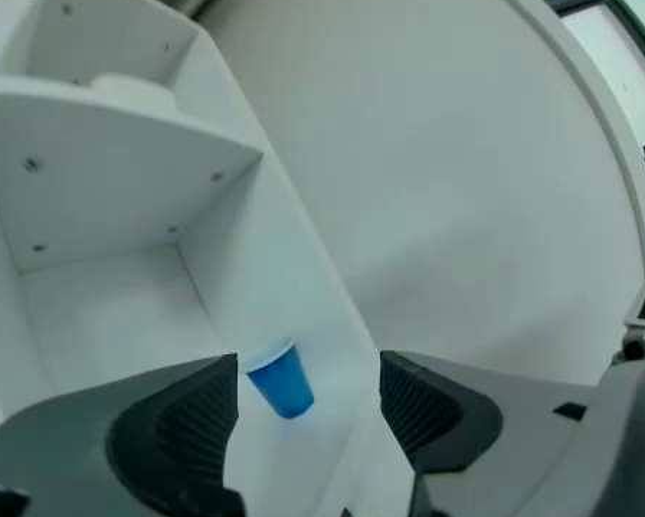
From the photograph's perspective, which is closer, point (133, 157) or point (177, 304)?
point (133, 157)

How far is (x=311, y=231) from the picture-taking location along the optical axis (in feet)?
0.859

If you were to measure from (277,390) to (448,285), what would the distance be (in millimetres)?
482

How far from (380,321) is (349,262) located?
0.625 feet

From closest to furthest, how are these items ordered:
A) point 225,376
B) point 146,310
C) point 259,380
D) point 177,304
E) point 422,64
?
point 225,376, point 259,380, point 146,310, point 177,304, point 422,64

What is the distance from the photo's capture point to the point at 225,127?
26.4 cm

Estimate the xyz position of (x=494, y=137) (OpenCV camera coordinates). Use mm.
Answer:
(415, -286, 404)

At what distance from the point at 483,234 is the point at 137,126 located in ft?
2.068

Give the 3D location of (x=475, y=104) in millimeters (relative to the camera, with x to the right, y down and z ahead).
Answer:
(378, -372, 400)

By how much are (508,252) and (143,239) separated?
741mm

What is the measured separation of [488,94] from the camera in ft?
1.249

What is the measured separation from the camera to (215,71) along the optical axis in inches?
9.95

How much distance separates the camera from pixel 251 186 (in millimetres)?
260

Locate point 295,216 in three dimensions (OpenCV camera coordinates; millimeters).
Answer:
(-31, -49, 251)

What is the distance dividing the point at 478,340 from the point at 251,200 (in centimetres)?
63.5

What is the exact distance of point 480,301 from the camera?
1.593 ft

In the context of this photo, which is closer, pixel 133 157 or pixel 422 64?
pixel 133 157

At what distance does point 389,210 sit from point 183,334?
518mm

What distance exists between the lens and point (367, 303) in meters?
0.600

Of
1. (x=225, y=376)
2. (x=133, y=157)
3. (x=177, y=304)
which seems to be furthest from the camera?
(x=177, y=304)

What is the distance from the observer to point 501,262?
452mm

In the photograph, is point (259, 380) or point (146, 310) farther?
point (146, 310)

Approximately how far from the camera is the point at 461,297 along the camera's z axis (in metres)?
0.502
